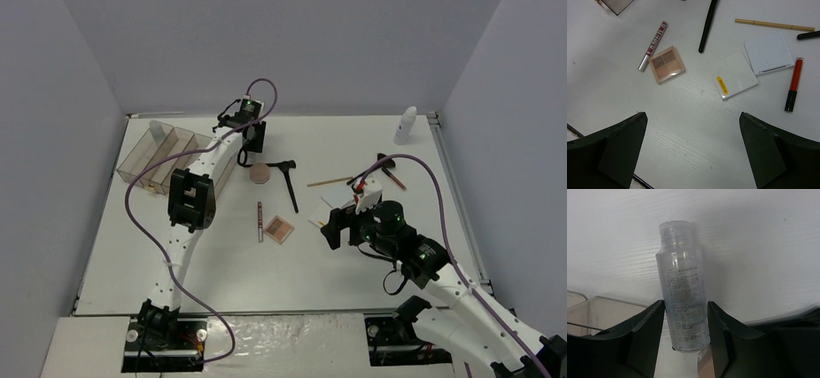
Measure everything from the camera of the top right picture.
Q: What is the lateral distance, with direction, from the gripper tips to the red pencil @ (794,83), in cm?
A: right by 18.3 centimeters
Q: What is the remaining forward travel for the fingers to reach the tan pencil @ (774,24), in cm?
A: 23.3 centimeters
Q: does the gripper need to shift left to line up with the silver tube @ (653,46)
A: yes
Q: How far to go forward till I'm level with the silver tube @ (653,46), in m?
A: 0.237 meters
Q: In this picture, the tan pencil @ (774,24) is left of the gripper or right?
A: right
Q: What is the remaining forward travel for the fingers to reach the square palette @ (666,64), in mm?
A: 194 millimeters
